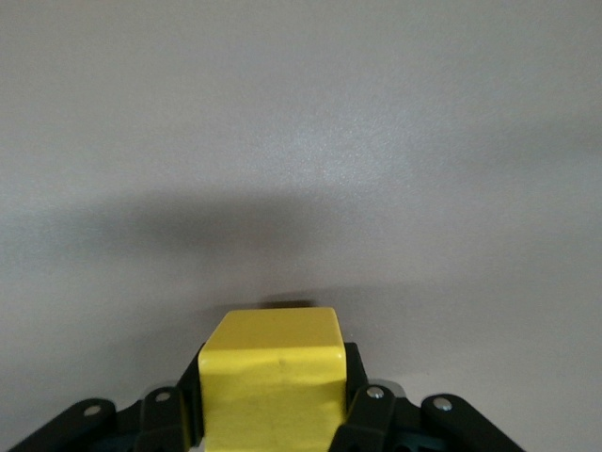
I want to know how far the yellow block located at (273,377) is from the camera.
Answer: I'd estimate 12.2 centimetres.
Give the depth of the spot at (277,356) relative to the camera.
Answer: It's about 12.2 centimetres away.
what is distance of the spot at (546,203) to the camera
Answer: Looks like 18.5 centimetres.
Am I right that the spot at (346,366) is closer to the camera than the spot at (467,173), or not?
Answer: Yes
